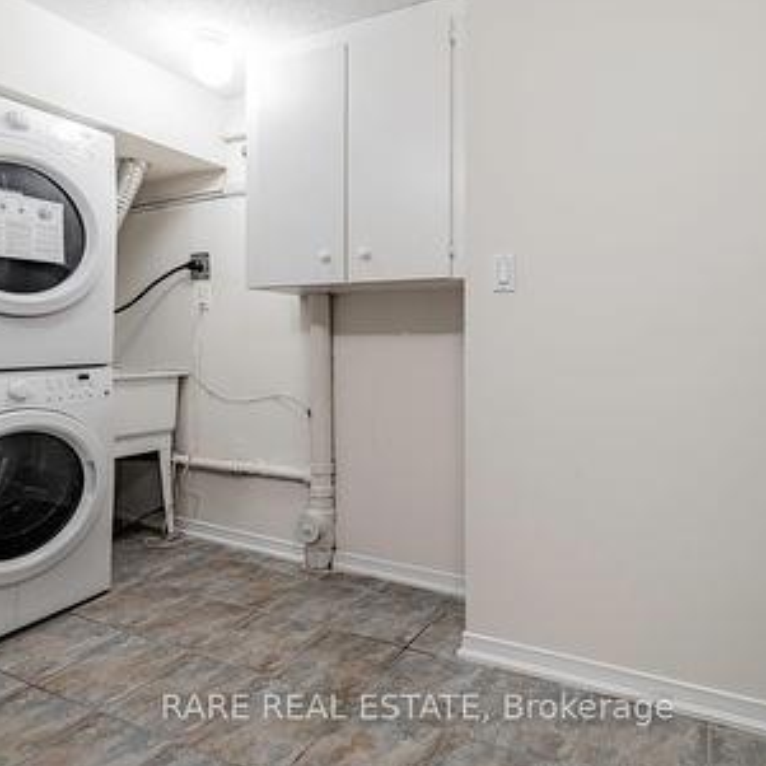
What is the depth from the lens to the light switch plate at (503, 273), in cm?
167.0
